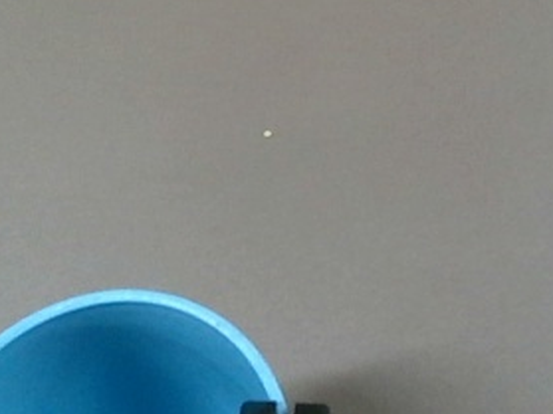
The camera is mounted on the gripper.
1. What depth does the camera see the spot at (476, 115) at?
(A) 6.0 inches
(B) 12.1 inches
(B) 12.1 inches
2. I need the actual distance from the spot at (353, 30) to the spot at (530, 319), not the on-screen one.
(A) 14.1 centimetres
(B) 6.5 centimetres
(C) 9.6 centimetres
(A) 14.1 centimetres
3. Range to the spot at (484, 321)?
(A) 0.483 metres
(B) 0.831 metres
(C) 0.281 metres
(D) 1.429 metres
(C) 0.281 metres
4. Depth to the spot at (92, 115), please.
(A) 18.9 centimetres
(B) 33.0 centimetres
(B) 33.0 centimetres
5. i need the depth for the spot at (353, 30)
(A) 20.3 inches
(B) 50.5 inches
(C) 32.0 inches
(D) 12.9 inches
(D) 12.9 inches
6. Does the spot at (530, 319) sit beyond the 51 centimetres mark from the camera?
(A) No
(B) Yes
(A) No
